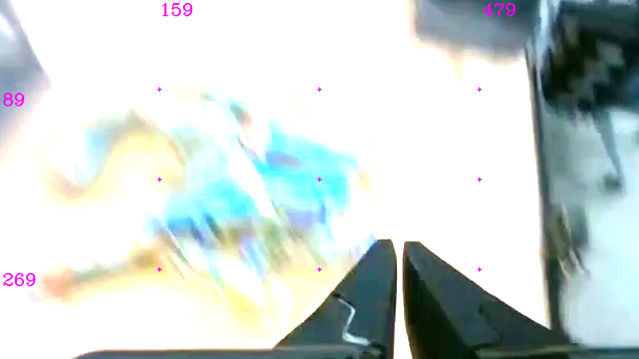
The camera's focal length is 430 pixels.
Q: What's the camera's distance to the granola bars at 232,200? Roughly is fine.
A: Roughly 44 centimetres.
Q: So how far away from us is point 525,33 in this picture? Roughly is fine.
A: Roughly 62 centimetres.
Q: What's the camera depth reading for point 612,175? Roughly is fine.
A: Roughly 153 centimetres.
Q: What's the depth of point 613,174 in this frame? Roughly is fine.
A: Roughly 153 centimetres.
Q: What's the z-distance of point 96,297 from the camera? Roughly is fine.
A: Roughly 40 centimetres.
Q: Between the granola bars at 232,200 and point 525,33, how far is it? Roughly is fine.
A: Roughly 51 centimetres.
